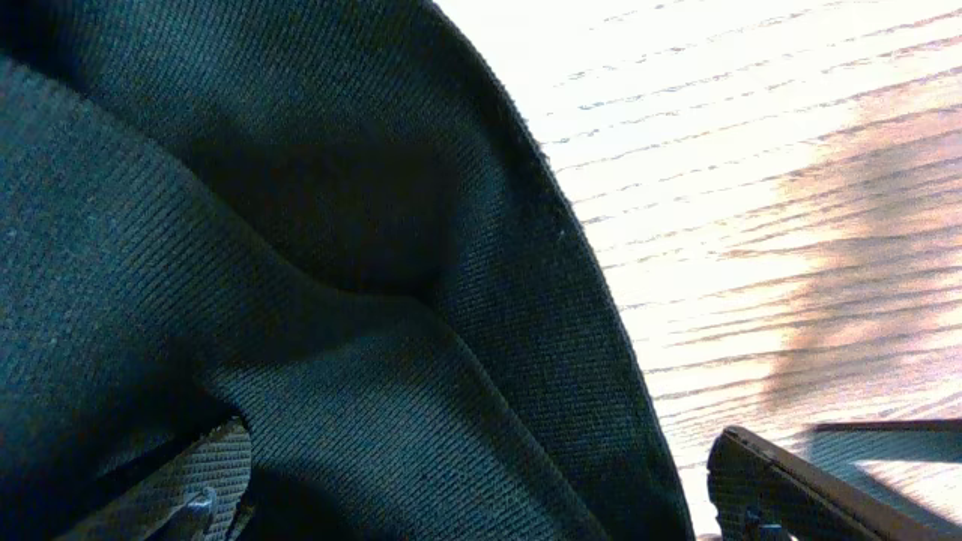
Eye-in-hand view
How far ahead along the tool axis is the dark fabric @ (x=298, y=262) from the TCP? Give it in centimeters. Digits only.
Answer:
3.6
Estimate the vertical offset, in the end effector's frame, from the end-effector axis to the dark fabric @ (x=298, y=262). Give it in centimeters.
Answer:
up: 2.2
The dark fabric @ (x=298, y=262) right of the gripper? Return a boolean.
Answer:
False
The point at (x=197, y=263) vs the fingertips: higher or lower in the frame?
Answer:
Higher
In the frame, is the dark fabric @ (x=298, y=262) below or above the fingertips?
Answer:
Above
